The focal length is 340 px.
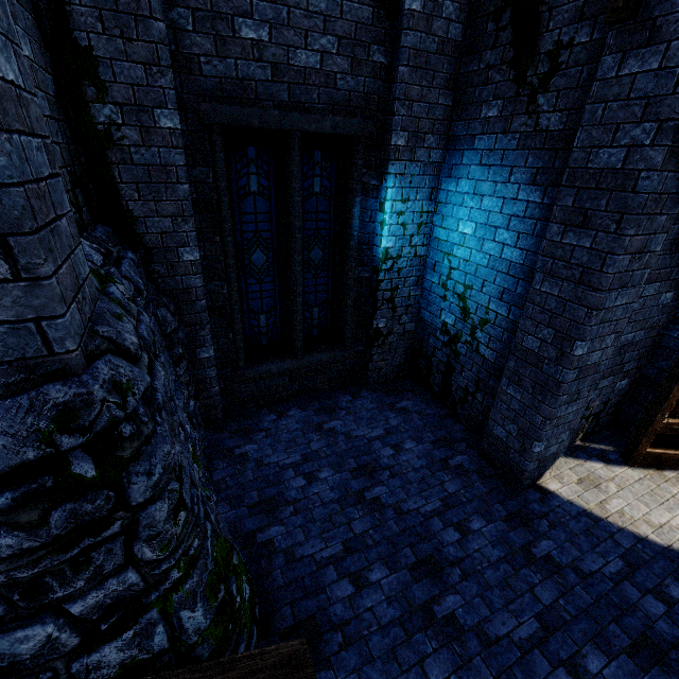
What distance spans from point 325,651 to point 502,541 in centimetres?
243

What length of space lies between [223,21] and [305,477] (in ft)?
18.8

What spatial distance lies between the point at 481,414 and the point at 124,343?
5.30 m

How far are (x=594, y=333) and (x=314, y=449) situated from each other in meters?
4.07

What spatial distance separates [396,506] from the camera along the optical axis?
181 inches

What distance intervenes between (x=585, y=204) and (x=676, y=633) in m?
4.47

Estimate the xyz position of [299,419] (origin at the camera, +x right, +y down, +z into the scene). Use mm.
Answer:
(-707, 1423, 6031)

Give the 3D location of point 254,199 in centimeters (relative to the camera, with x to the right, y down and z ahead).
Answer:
(-128, -209, 508)

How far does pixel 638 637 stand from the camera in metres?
3.41

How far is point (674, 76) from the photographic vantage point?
9.07 feet

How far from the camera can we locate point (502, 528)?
4367 mm

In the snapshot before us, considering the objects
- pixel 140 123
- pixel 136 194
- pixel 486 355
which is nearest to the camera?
pixel 140 123

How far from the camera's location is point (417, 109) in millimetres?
4879

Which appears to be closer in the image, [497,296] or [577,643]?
[577,643]

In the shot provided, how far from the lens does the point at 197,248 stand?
14.7 ft

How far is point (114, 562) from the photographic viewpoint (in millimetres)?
1964

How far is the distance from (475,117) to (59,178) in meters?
5.13

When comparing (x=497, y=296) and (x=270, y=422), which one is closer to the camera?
(x=497, y=296)

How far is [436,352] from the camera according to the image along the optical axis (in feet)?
21.3

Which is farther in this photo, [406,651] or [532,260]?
[532,260]

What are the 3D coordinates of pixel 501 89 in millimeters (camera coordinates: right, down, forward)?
(2117, -3269, 4441)

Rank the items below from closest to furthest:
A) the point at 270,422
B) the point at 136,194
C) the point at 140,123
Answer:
1. the point at 140,123
2. the point at 136,194
3. the point at 270,422

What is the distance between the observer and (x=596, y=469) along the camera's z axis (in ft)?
17.4
